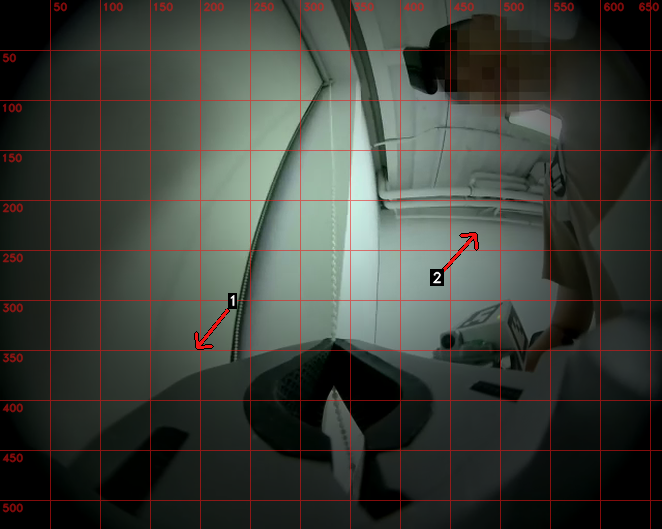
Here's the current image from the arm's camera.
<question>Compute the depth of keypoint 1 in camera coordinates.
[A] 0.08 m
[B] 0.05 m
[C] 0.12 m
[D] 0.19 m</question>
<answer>D</answer>
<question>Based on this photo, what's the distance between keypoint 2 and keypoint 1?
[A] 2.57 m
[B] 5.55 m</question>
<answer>A</answer>
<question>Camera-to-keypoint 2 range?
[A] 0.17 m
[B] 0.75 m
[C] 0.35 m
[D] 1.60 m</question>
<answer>D</answer>
